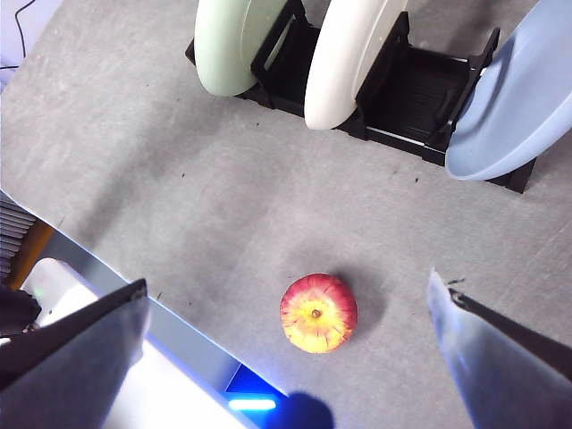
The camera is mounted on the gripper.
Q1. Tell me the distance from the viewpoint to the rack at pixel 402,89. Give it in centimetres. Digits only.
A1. 45.6

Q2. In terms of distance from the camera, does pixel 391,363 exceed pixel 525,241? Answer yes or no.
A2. no

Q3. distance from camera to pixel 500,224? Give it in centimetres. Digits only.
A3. 38.3

